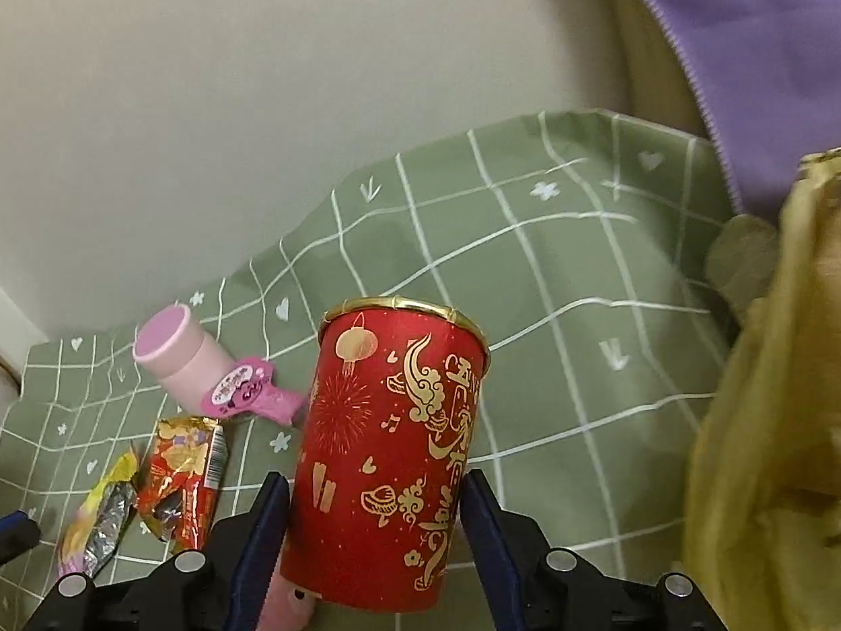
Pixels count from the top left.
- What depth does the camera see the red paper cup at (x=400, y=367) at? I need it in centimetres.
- 11 cm
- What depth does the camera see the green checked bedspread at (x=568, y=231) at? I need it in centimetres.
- 17 cm
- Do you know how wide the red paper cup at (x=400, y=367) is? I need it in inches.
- 2 in
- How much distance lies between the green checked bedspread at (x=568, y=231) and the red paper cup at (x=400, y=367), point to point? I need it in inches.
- 5 in
